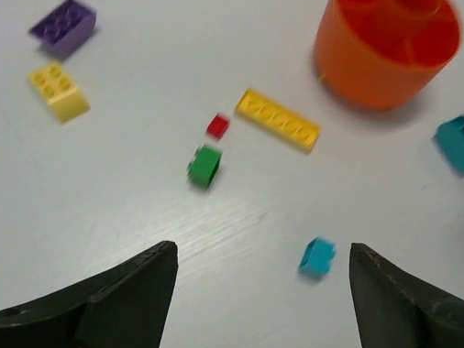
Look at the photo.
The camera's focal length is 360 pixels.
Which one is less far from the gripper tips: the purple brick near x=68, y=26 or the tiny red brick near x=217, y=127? the tiny red brick
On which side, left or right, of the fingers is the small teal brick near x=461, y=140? right
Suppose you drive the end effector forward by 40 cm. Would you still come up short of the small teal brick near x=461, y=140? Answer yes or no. no
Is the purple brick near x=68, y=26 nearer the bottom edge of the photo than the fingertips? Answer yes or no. no
